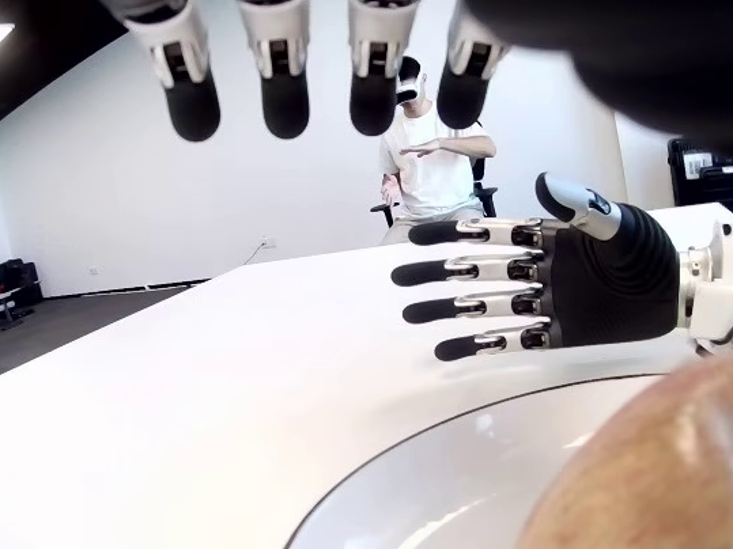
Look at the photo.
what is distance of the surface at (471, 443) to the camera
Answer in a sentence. Along the camera's viewing axis, the surface at (471, 443) is 0.189 metres out.
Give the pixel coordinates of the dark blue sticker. This image doesn't seem to have a dark blue sticker in it.
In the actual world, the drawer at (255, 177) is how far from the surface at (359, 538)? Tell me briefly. The camera can't see the drawer from here.
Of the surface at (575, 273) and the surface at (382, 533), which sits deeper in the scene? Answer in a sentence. Out of the surface at (575, 273) and the surface at (382, 533), the one further from the camera is the surface at (575, 273).
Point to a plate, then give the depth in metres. (380, 522), 0.166 metres
